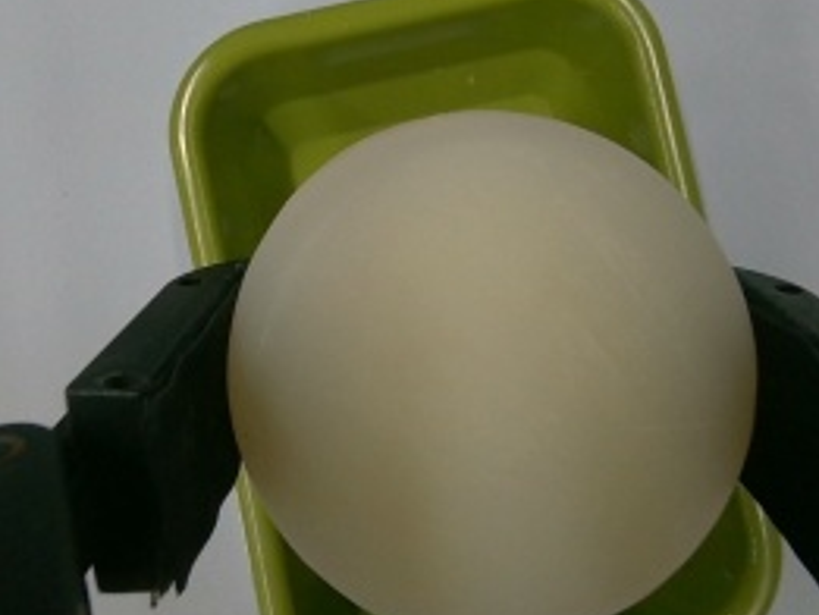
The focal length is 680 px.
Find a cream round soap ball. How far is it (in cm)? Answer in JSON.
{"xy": [491, 337], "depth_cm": 7.3}
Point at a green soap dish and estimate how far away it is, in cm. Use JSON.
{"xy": [528, 39], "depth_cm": 14.2}
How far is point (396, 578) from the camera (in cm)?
7.6
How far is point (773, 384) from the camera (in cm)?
8.2
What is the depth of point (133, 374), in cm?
6.7
